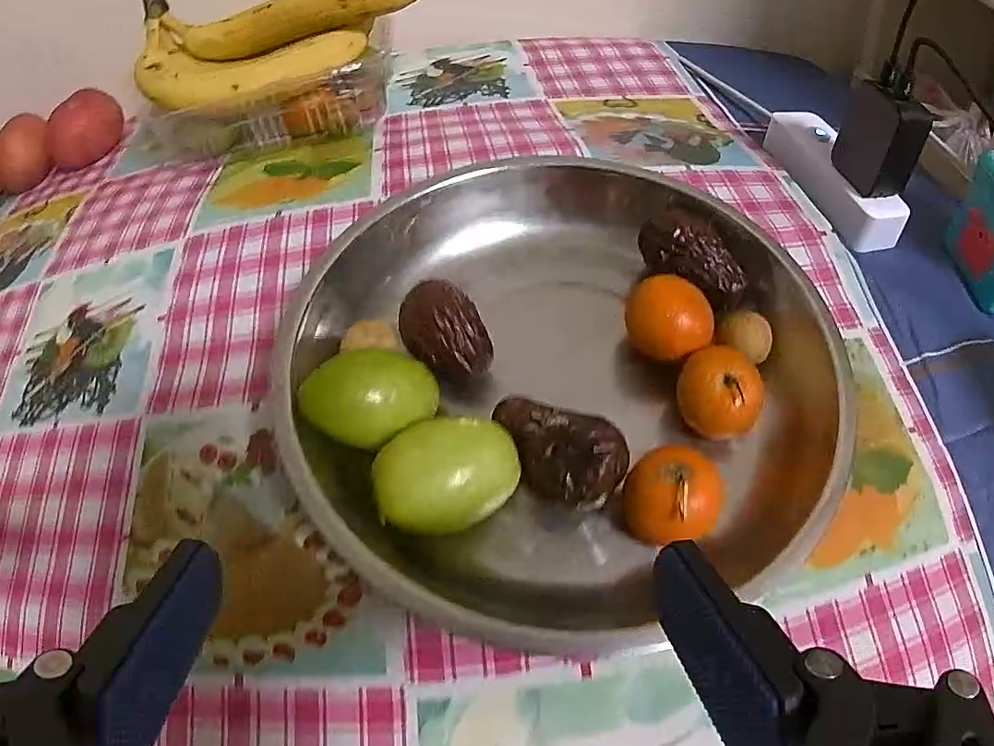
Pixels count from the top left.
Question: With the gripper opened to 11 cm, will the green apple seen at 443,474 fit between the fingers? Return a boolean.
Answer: True

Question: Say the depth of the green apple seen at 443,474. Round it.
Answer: It's 18 cm away.

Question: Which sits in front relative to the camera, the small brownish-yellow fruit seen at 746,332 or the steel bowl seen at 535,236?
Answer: That's the small brownish-yellow fruit.

